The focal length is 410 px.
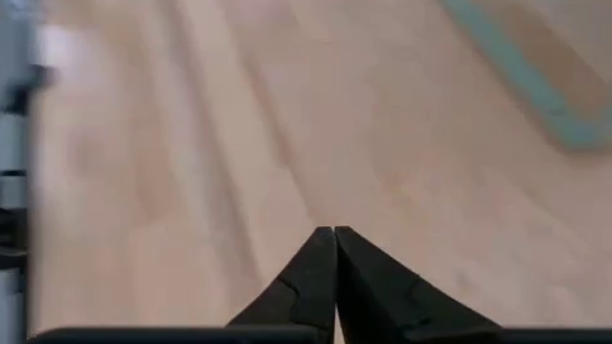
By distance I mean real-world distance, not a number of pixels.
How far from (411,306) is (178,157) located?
0.270 meters

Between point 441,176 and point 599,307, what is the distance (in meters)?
0.100

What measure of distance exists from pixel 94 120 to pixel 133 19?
0.112 meters

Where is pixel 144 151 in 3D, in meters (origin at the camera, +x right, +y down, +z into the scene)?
(-0.128, -0.017, 0.318)

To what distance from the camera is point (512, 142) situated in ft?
0.806

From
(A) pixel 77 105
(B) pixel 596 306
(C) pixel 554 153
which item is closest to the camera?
(B) pixel 596 306

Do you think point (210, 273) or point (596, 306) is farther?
point (210, 273)

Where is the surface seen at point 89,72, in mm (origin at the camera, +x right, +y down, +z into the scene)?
(-204, -93, 374)

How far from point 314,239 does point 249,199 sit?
0.609 ft

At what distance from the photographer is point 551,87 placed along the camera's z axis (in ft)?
0.829

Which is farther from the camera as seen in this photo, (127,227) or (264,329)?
(127,227)

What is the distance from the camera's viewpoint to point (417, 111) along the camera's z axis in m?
0.270

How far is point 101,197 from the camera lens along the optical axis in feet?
1.021

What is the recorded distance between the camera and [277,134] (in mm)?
292

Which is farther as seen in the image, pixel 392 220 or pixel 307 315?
pixel 392 220

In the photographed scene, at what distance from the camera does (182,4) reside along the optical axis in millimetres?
377

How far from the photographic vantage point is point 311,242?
94 millimetres

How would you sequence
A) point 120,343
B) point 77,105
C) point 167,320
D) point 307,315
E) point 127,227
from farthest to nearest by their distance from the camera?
point 77,105
point 127,227
point 167,320
point 307,315
point 120,343

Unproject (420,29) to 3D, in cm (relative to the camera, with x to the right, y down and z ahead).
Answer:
(8.2, -10.2, 29.6)

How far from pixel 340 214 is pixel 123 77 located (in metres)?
0.239

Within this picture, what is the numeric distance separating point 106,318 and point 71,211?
95mm

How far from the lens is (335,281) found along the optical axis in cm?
7.5

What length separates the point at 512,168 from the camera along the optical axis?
24.0cm
